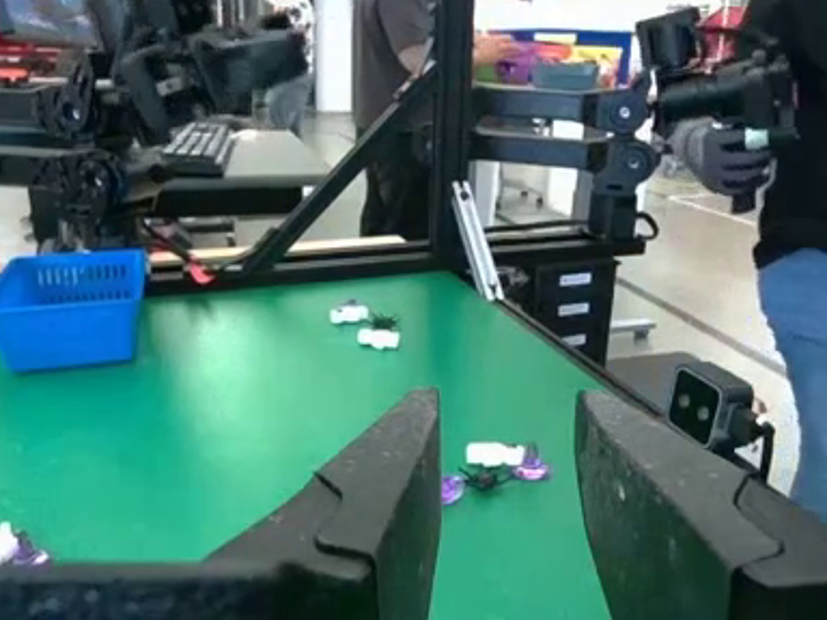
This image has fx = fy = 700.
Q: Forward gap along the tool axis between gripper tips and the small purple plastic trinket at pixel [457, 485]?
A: around 25.4 centimeters
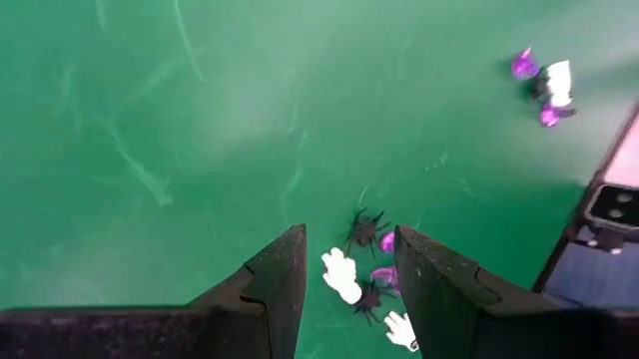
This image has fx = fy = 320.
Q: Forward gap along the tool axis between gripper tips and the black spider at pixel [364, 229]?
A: around 8.8 centimeters
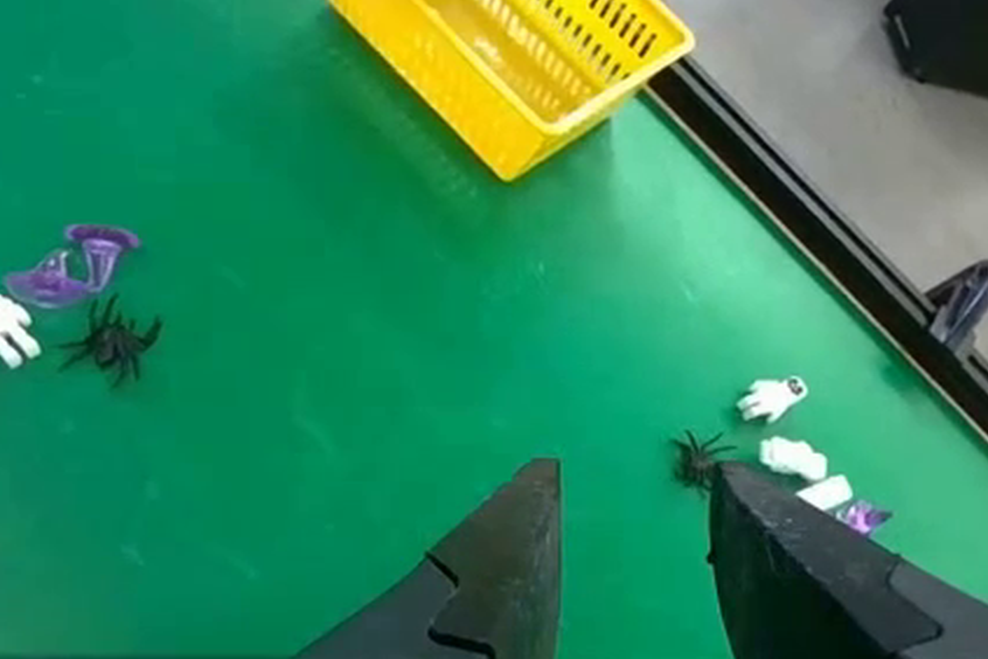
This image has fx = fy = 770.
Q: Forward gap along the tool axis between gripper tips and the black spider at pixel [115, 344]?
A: around 15.2 centimeters
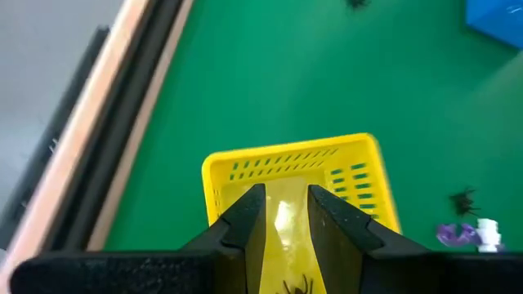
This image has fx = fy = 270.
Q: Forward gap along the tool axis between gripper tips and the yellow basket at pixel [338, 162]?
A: around 8.6 centimeters
